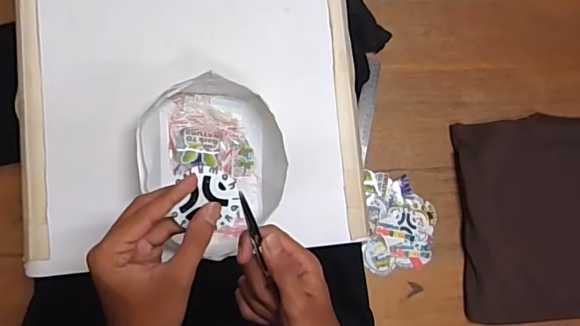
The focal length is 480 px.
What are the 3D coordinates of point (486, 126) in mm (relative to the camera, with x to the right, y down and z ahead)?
(336, -62, 824)

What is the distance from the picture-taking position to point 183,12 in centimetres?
59.8

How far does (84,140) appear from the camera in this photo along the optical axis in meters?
0.559

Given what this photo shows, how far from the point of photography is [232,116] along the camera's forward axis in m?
0.583

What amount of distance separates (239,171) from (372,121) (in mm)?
320

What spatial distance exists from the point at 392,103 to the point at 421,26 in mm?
157

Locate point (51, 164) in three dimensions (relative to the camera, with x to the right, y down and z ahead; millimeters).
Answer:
(-269, 2, 544)

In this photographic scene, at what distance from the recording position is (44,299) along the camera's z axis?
59.8 cm

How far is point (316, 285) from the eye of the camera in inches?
16.50

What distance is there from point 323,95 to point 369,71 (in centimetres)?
22.0

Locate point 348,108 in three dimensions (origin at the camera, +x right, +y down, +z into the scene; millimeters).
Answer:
(76, -70, 625)

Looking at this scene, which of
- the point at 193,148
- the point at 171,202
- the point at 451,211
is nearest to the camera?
the point at 171,202

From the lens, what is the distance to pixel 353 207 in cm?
61.0

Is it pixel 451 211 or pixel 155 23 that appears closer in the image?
pixel 155 23

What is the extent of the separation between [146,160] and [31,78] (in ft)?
0.565

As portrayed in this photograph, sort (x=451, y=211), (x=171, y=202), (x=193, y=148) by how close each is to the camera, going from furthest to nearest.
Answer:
(x=451, y=211)
(x=193, y=148)
(x=171, y=202)

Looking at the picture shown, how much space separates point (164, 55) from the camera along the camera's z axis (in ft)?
1.930

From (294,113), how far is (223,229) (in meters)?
0.170

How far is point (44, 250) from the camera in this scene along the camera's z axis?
1.735ft

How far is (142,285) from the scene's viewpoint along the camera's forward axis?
1.182ft

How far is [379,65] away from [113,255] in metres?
0.594

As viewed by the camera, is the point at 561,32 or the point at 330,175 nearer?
the point at 330,175

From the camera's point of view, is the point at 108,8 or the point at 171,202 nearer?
the point at 171,202
